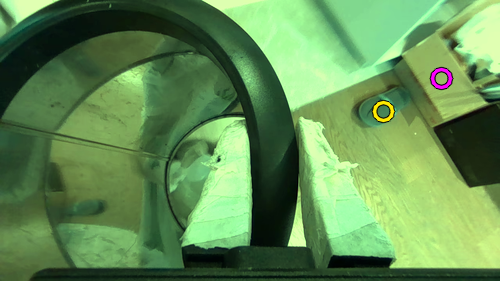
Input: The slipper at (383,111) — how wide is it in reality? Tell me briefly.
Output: Roughly 10.2 cm.
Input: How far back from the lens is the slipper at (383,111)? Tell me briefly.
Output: It's 93.7 cm away.
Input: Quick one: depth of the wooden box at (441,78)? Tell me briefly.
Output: That's 91.6 cm.
